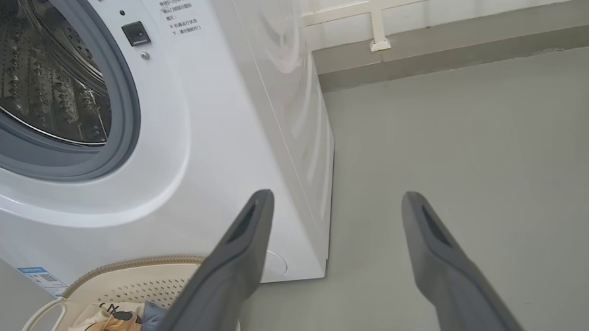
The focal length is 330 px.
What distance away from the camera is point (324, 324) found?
514mm

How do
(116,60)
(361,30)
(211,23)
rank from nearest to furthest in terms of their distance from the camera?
(211,23), (116,60), (361,30)

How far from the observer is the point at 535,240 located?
19.67 inches

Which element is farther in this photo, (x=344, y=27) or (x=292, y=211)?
(x=344, y=27)

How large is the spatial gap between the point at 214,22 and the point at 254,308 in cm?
45.9

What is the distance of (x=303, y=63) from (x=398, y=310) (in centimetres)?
44.4

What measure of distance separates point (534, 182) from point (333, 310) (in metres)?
0.442

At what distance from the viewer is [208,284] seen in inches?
2.99

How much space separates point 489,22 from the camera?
1.014 metres

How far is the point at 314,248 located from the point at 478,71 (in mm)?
802

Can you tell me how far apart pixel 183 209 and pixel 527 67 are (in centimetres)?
98.6

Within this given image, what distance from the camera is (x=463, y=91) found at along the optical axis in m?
0.879

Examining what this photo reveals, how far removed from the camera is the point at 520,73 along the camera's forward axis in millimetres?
867

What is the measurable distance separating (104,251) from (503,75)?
1.042m

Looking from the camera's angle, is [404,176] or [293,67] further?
[404,176]

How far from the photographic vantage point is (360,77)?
3.430ft

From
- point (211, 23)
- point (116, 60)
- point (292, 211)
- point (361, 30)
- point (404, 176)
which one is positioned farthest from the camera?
point (361, 30)

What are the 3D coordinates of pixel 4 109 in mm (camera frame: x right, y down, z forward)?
(-425, -83, 507)

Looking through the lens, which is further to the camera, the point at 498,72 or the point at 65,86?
the point at 498,72

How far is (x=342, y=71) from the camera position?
104.1 cm

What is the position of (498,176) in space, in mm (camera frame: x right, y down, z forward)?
(405, 24, 618)

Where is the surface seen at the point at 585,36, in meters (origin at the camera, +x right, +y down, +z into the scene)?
(0.854, -0.379, 0.848)

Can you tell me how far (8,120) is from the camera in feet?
1.653
